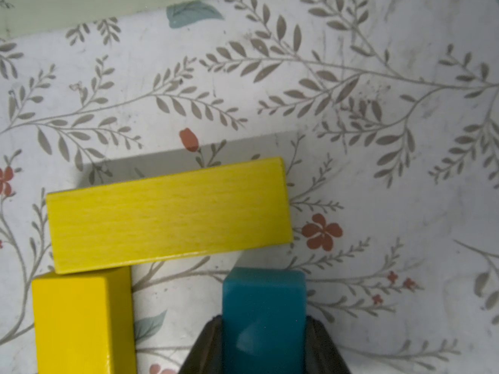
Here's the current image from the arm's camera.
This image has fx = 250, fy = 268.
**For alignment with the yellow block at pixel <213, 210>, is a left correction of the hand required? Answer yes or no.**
Yes.

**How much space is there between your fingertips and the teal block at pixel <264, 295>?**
~2.4 cm.

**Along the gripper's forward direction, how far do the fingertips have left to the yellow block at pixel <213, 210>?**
~1.5 cm.

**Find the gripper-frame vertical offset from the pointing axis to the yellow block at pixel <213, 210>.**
4.1 cm up.

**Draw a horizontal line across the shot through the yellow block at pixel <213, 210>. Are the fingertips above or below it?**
Below.

